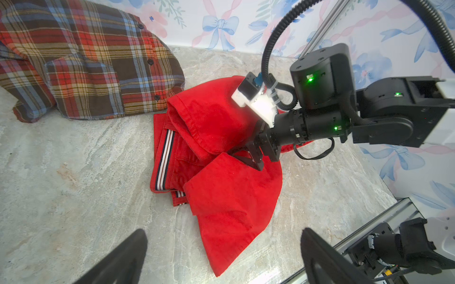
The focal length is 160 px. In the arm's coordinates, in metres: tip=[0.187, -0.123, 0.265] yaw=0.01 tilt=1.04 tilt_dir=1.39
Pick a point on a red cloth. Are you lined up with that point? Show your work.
Red cloth: at (231, 193)
Where the gripper would land, going straight down: (181, 244)
Error right in the picture ≈ 0.072 m
Error up in the picture ≈ 0.074 m
Picture right, in the arm's axes = (cos(yaw), sin(yaw)) = (cos(0.01), sin(0.01)) = (1.000, 0.010)
Picture up, in the arm's axes = (-sin(yaw), cos(yaw)) = (-0.010, 1.000)
Move = error right × picture right + error up × picture up = 0.072 × (1.000, 0.010) + 0.074 × (-0.010, 1.000) = (0.071, 0.075) m
New position = tip + move = (0.187, -0.123) + (0.071, 0.075) = (0.258, -0.048) m
Distance to move = √(0.071² + 0.075²) = 0.103 m
Lined up (within 0.02 m)? 0.103 ≥ 0.02, so no
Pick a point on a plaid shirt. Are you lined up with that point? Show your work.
Plaid shirt: at (83, 59)
Where the gripper would land, going straight down: (181, 244)
Error right in the picture ≈ -0.233 m
Error up in the picture ≈ 0.290 m
Picture right, in the arm's axes = (cos(yaw), sin(yaw)) = (cos(0.01), sin(0.01)) = (1.000, 0.010)
Picture up, in the arm's axes = (-sin(yaw), cos(yaw)) = (-0.010, 1.000)
Move = error right × picture right + error up × picture up = -0.233 × (1.000, 0.010) + 0.290 × (-0.010, 1.000) = (-0.236, 0.288) m
New position = tip + move = (0.187, -0.123) + (-0.236, 0.288) = (-0.049, 0.165) m
Distance to move = √((-0.236)² + 0.288²) = 0.372 m
Lined up (within 0.02 m)? 0.372 ≥ 0.02, so no
